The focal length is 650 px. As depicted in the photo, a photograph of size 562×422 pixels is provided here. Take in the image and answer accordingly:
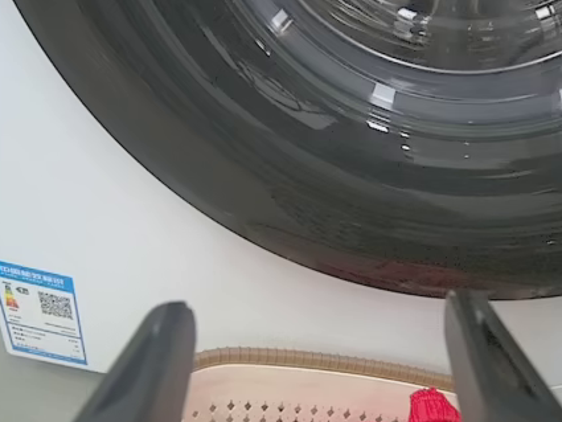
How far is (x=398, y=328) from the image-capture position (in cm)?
44.6

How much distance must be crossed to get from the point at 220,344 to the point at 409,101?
0.241m

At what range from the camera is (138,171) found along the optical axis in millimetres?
396

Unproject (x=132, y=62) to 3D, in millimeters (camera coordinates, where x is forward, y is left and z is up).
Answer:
(328, 73, 73)

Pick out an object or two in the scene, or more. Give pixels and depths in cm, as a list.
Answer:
- washing machine door (234, 70): 33.6 cm

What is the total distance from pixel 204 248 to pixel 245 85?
5.15 inches

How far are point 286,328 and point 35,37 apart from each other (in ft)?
0.827

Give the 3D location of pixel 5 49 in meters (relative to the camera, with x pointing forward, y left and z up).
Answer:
(0.361, 0.148, 0.087)

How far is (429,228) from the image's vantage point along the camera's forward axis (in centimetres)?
35.0

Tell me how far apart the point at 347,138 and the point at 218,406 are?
8.64 inches

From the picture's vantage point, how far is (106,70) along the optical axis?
0.330 metres

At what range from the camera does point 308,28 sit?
13.39 inches

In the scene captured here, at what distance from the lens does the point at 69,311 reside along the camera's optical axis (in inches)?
19.57

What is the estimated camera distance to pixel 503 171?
0.334 metres

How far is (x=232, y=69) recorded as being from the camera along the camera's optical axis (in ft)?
1.101
